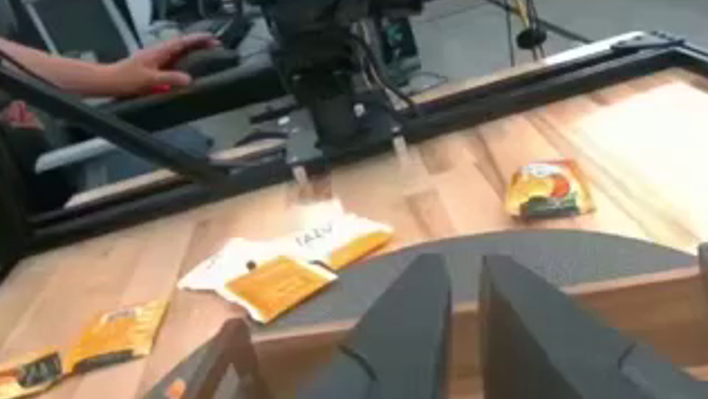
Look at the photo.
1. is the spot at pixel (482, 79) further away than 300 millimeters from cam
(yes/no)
Yes.
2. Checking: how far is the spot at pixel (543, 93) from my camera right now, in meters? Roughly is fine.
0.76 meters from the camera.
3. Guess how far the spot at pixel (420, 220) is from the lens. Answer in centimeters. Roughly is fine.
Its depth is about 59 centimeters.
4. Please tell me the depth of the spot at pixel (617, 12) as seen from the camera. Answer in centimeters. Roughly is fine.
About 454 centimeters from the camera.
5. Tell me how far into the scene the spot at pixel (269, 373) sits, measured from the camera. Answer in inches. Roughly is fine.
15 inches, roughly.
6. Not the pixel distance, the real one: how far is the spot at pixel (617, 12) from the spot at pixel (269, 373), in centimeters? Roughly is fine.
It comes to 469 centimeters.
